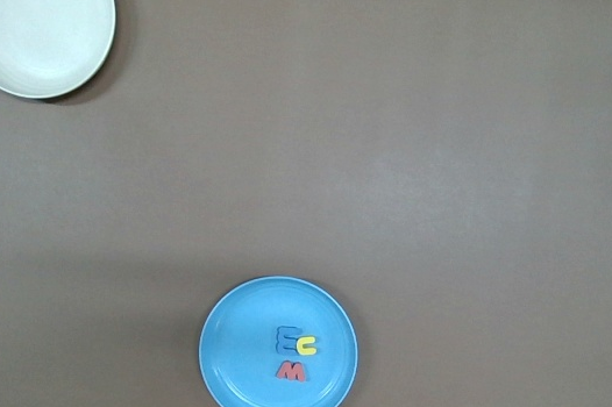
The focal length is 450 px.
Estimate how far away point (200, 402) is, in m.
0.591
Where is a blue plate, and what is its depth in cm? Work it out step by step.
Position in the image: (278, 344)
Opposite edges: (199, 354), (356, 354)
Apparent size = 356 - 199 = 157 px
Actual size ≈ 19.7 cm
Distance = focal length × actual size / apparent size = 450 × 19.7 / 157 = 56.5 cm
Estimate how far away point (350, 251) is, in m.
0.572
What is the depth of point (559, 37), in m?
0.546
